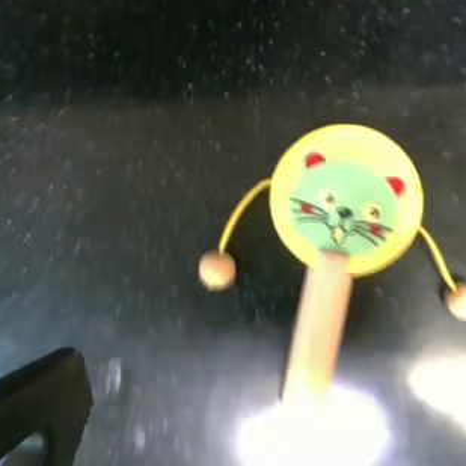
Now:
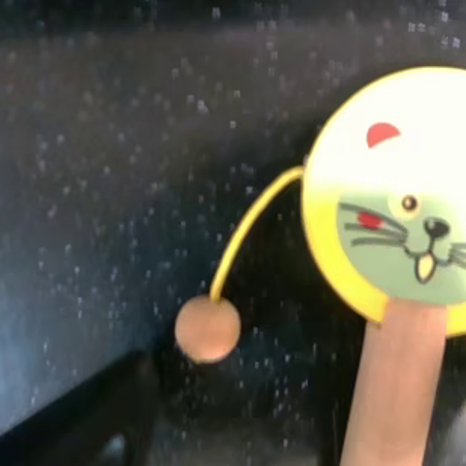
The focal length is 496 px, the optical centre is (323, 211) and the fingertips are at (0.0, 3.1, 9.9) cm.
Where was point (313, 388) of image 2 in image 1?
[278, 309]
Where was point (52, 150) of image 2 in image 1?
[135, 169]
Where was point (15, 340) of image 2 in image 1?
[111, 276]
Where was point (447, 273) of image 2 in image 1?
[351, 239]
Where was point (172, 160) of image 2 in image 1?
[201, 176]
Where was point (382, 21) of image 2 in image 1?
[319, 97]
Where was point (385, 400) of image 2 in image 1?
[310, 304]
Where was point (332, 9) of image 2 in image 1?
[291, 91]
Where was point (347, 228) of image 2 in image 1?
[293, 211]
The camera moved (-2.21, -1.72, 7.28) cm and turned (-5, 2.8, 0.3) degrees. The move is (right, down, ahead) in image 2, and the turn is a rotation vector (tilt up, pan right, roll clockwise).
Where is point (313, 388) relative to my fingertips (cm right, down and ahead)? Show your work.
Match in image 1: (278, 309)
Lens distortion: small
With the camera's turn undone = (278, 309) rotated by (5, -2.8, -0.3) degrees = (255, 265)
Disparity in y = 265 - 388 = -123 px
Pixels from centre = 265 - 211 = 54 px
Depth = (focal length × move down - pixels from centre × move ahead) / disparity = (496 × (-1.72) - 54 × 7.28) / (-123) = (-853.12 - 393.12) / (-123) = -1246.24 / (-123) = 10.1 cm
Right of the camera = (x - centre x) × depth / focal length = (313 - 323) × 10.1 / 496 = -0.2 cm
Down from the camera = (y - centre y) × depth / focal length = (388 - 211) × 10.1 / 496 = 3.6 cm
Offset = (right, down, depth) - fingertips = (-0.2, 3.6, 10.1) - (0.0, 3.1, 9.9) = (-0.2, 0.5, 0.2) cm
Is that point where the fingertips would close? yes
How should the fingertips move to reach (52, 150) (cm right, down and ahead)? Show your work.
Match in image 1: (135, 169)
Lens distortion: small
With the camera's turn undone = (135, 169) rotated by (5, -2.8, -0.3) degrees = (104, 125)
Disparity in x = 104 - 52 = 52 px
Pixels from centre = 104 - 323 = -219 px
Depth = (focal length × move right - pixels from centre × move ahead) / disparity = (496 × (-2.21) - (-219) × 7.28) / 52 = (-1096.16 - (-1594.32)) / 52 = 498.16 / 52 = 9.6 cm
Right of the camera = (x - centre x) × depth / focal length = (52 - 323) × 9.6 / 496 = -5.2 cm
Down from the camera = (y - centre y) × depth / focal length = (150 - 211) × 9.6 / 496 = -1.2 cm
Offset = (right, down, depth) - fingertips = (-5.2, -1.2, 9.6) - (0.0, 3.1, 9.9) = (-5.2, -4.3, -0.3) cm
Is that point where the fingertips would close? no
